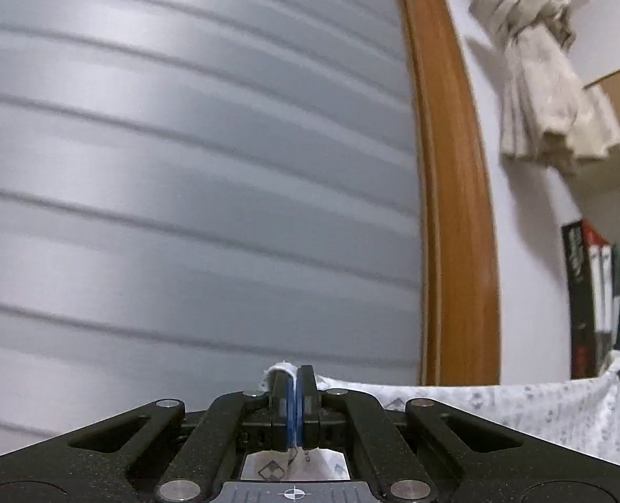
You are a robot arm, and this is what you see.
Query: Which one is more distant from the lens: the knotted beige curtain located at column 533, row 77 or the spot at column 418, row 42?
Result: The spot at column 418, row 42 is more distant.
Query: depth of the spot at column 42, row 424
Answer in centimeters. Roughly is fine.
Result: Close to 30 centimeters.
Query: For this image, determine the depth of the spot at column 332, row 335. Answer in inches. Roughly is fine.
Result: Estimated at 20 inches.
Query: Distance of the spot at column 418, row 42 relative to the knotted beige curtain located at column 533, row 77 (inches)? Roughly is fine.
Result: Roughly 11 inches.
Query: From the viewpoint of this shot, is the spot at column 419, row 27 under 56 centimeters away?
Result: no
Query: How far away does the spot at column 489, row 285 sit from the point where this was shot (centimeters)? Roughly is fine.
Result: I'd say 57 centimeters.
